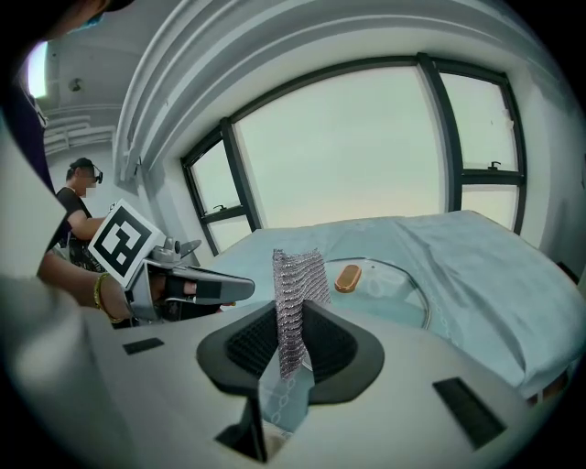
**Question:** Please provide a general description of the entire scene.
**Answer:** A gripper is positioned before a table covered with a light blue cloth, on which a clear, rounded item and an orange-brown oval object rest. A second hand-held device bearing a black-and-white square marker is visible on the left, and a person wearing a dark cap stands in the background. Large dark-framed windows are set in the far wall.

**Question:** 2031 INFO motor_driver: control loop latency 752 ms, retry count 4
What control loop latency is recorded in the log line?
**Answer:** The recorded control loop latency is 752 ms.

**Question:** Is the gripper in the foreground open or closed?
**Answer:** The gripper is closed around an item.

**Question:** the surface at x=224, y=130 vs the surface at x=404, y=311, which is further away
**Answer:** The surface at x=224, y=130

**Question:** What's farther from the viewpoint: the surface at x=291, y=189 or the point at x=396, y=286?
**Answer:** The surface at x=291, y=189

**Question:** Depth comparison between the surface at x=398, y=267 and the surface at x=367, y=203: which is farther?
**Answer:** The surface at x=367, y=203

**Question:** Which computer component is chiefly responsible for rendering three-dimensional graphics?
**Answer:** The graphics processing unit (GPU)

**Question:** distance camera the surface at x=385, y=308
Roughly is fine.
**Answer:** Around 212 mm

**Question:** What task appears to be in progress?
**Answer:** Handling a shiny, textured item at a table

